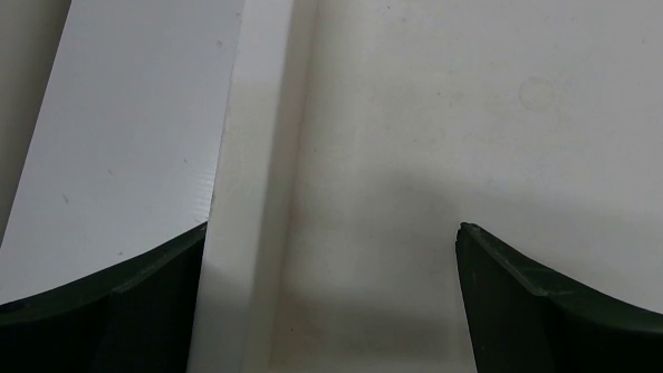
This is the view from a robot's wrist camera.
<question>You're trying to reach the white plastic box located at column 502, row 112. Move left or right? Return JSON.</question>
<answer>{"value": "right"}</answer>
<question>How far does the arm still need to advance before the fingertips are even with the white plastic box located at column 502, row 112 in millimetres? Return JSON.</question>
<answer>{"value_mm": 33}</answer>
